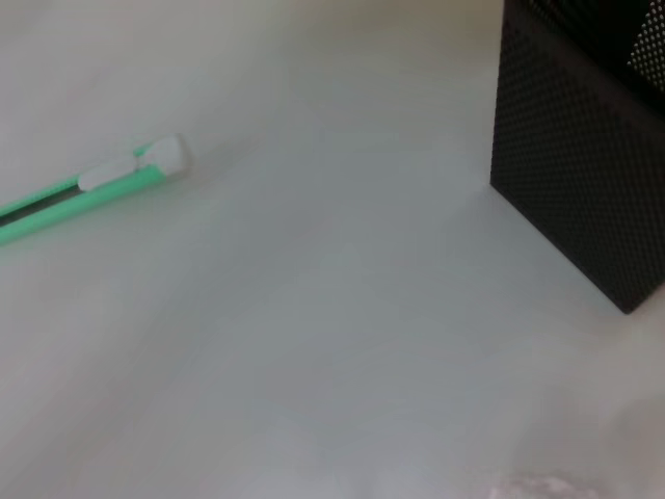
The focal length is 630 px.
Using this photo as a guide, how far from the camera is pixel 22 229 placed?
28.1cm

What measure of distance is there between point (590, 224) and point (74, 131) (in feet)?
0.759

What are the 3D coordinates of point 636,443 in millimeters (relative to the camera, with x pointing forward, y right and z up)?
(211, 99, -64)

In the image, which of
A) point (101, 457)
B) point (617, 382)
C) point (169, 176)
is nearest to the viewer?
point (617, 382)

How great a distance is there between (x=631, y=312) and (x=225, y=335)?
150mm

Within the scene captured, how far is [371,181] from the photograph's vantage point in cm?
26.0

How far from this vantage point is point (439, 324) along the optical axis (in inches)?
9.29

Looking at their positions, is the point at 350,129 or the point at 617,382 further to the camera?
the point at 350,129

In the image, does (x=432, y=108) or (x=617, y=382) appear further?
(x=432, y=108)

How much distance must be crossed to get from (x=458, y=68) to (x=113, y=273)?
17.1cm

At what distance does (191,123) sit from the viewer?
0.286 meters

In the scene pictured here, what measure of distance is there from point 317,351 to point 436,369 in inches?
1.80

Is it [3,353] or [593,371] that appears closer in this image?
[593,371]

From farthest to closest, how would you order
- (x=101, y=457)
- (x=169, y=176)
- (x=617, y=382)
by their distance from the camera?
(x=169, y=176)
(x=101, y=457)
(x=617, y=382)

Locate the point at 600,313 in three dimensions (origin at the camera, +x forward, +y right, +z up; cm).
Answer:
(22.6, 9.3, -2.2)

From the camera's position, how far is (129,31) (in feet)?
1.019

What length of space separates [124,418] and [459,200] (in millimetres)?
158

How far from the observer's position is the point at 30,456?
0.252 meters

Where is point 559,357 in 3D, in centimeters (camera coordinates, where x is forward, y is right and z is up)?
(22.4, 7.8, -3.7)

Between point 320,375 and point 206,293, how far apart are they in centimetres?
6.0

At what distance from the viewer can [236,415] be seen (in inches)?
9.46

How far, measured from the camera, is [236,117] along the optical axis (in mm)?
283

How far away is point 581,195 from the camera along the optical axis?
7.39 inches
